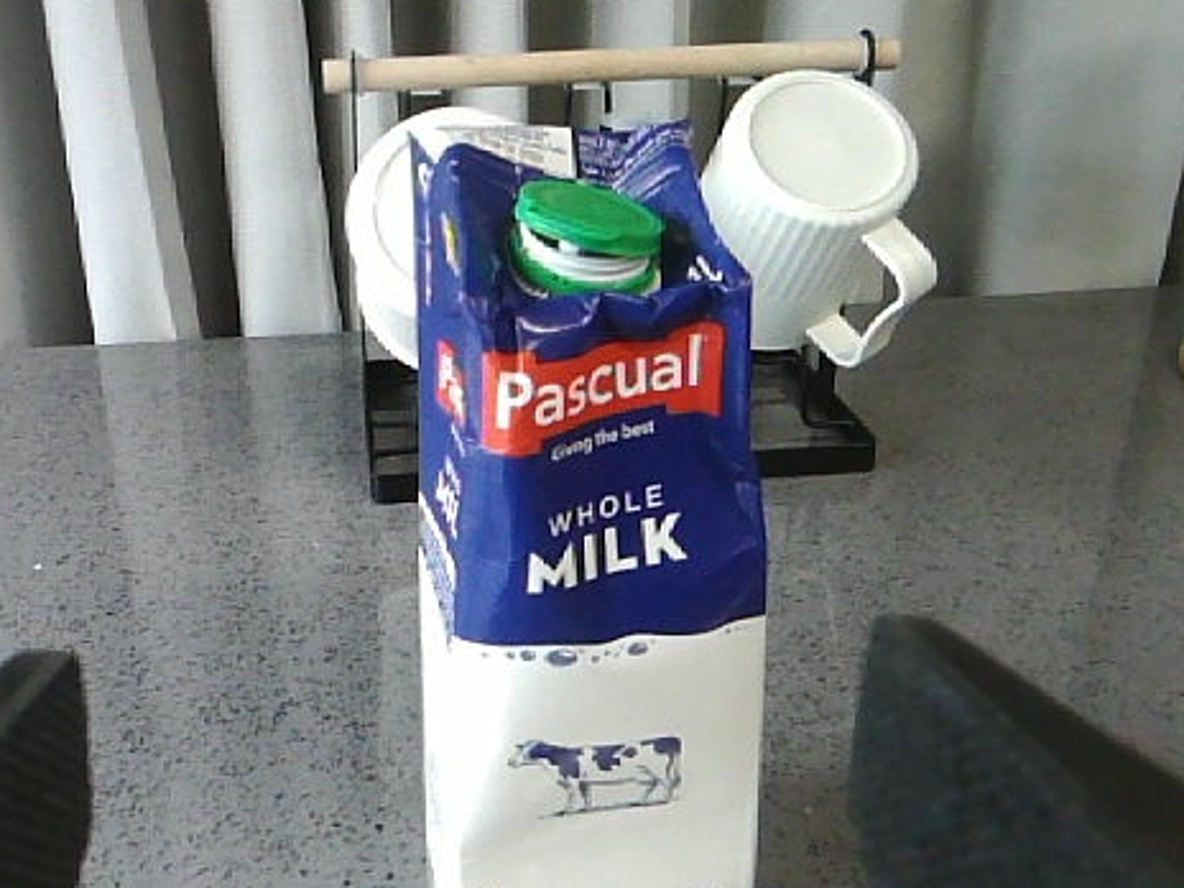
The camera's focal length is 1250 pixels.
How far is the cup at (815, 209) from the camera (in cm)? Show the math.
Physical size ~ 12.5 cm
Edges: (793, 72), (841, 366)
Apparent size = sqrt((841 - 793)**2 + (366 - 72)**2) = 298 px
Distance = focal length * physical size / apparent size = 1250 * 12.5 / 298 = 52.4 cm
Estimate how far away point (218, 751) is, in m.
0.395
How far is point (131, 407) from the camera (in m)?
0.632
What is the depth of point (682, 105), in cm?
65.8
